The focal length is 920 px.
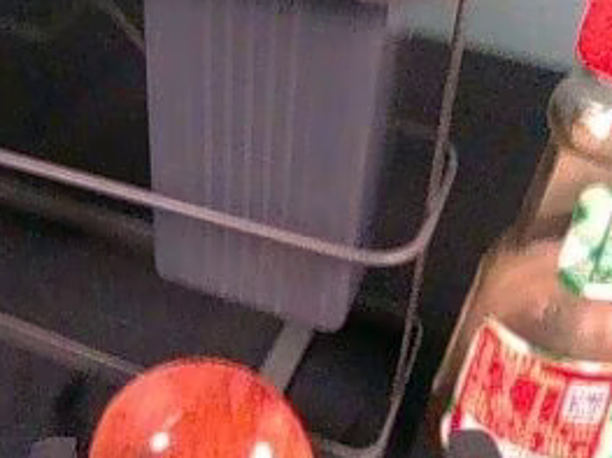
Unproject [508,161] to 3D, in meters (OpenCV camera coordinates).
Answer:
(0.087, -0.030, 0.408)

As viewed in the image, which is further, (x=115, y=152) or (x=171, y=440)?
(x=115, y=152)

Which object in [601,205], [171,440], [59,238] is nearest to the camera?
[601,205]

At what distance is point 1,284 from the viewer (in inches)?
12.83

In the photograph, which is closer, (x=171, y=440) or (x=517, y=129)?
(x=171, y=440)

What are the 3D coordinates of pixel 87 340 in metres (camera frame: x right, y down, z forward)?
(-0.075, 0.038, 0.311)

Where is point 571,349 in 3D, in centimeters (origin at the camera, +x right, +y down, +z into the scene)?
(6.3, 2.9, 23.5)

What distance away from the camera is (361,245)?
25.7 cm

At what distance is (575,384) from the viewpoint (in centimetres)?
23.9

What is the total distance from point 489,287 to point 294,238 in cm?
5.4

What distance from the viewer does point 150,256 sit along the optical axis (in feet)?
1.13

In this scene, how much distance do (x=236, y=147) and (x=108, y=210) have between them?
0.14 meters

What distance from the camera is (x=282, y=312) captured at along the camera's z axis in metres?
0.27

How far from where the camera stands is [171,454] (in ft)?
0.86

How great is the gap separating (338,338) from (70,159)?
5.71 inches

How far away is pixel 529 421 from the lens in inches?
9.80

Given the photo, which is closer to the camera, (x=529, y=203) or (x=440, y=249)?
(x=529, y=203)

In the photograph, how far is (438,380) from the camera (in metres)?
0.28

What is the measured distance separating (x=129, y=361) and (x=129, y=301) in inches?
1.08

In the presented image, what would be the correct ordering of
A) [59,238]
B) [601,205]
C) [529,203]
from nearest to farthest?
1. [601,205]
2. [529,203]
3. [59,238]

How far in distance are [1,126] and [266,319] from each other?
16.3 cm

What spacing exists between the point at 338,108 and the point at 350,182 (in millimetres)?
22

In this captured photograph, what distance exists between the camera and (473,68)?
0.47 metres
